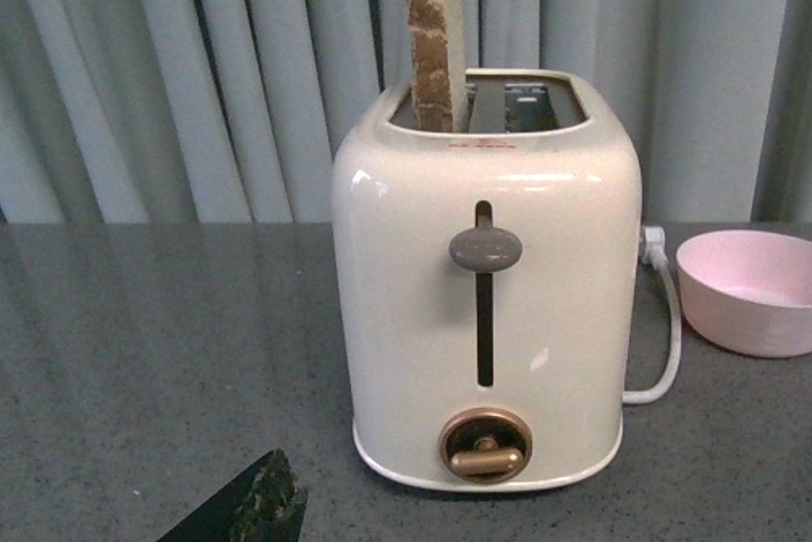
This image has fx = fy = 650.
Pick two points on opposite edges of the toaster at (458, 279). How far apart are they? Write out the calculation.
True size ≈ 11.6 cm
Edges: (338, 279), (634, 279)
Size in pixels = 634 - 338 = 296 px
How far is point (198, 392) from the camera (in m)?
0.376
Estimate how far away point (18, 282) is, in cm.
50.5
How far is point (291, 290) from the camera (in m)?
0.488
